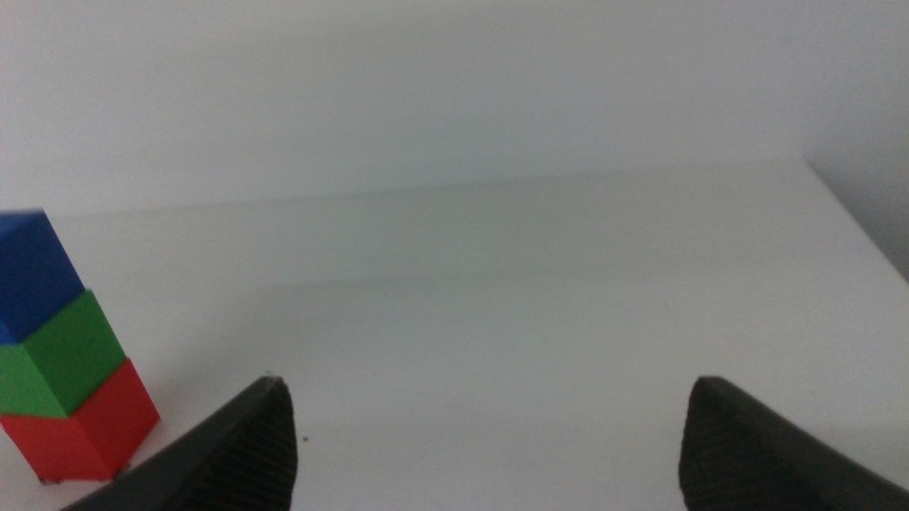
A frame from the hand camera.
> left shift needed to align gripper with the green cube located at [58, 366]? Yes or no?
Yes
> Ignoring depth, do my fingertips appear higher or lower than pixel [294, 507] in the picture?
Higher
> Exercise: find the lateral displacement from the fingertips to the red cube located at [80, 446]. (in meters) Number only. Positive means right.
-0.212
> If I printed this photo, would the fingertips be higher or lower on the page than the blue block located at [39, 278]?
Lower
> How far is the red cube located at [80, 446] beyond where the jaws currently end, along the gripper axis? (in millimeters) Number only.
193
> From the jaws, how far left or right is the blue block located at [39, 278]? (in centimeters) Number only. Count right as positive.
-21.6
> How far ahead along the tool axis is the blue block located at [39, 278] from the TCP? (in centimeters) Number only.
19.9
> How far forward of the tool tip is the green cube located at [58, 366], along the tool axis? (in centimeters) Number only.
19.3
